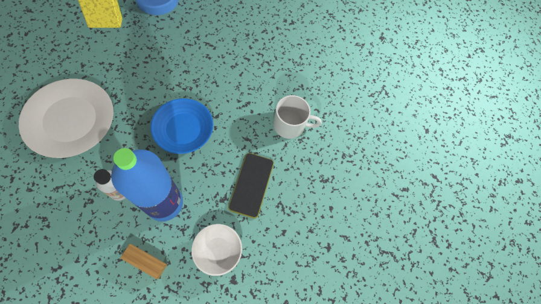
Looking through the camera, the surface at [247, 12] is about 41.0 in away.
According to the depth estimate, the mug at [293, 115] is 36.3 in from the camera.
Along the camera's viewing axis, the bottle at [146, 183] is 22.4 in out.
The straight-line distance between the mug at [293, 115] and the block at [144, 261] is 20.0 in.
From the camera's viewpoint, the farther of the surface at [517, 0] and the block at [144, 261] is the surface at [517, 0].
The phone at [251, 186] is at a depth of 32.9 in.
